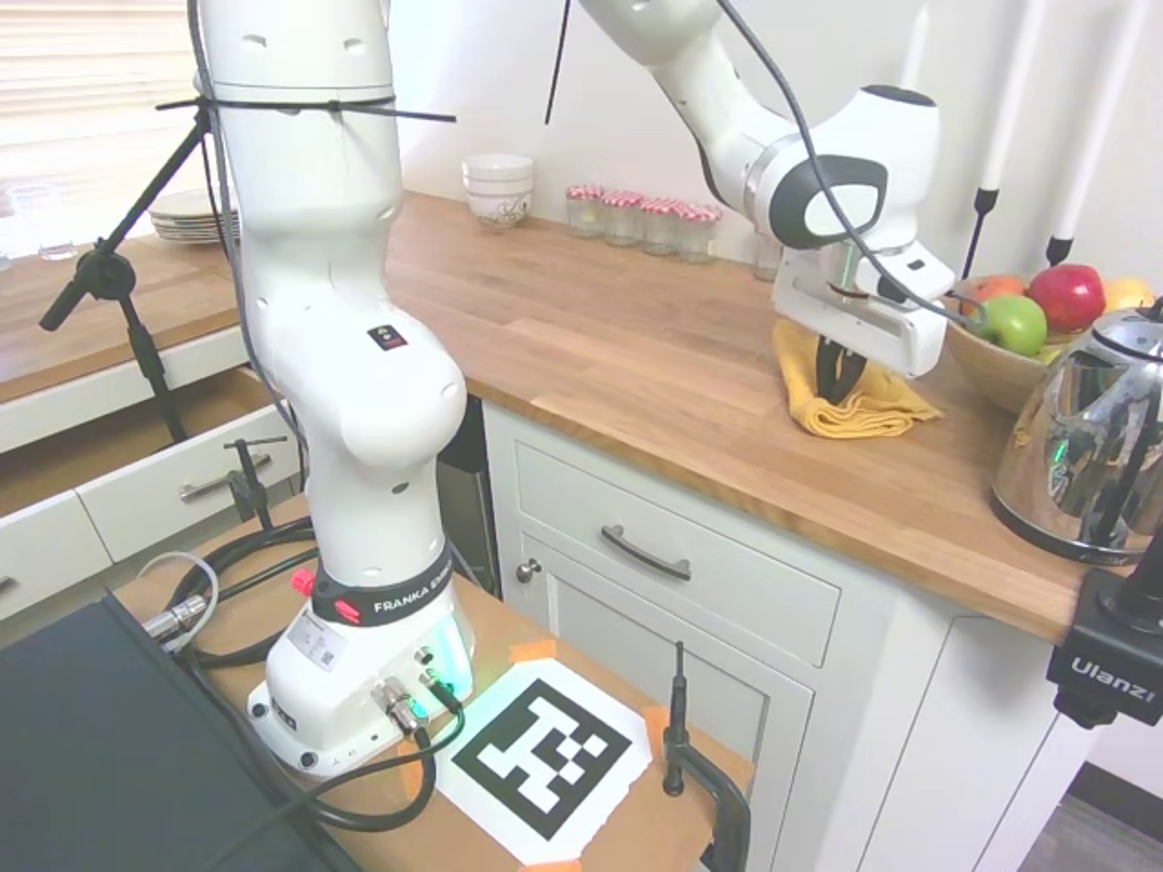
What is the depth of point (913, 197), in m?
0.643
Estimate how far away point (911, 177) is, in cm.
63.0
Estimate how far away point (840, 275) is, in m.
0.702
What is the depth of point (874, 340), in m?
0.728
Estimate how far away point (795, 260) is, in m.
0.778
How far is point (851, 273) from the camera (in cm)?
69.3
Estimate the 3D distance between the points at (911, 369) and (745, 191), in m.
0.241
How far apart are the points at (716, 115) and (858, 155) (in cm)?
13.8
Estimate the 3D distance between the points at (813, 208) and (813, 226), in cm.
1.7
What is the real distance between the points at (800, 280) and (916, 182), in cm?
17.0
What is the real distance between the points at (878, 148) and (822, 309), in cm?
19.4
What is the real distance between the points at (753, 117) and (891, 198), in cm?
15.2
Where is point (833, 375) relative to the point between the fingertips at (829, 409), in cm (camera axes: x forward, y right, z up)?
-3.3, -0.7, 3.8
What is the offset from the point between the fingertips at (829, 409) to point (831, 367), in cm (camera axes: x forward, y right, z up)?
-4.1, -1.2, 4.6
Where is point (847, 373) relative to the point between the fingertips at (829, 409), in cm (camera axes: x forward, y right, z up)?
-5.8, 0.0, 3.8
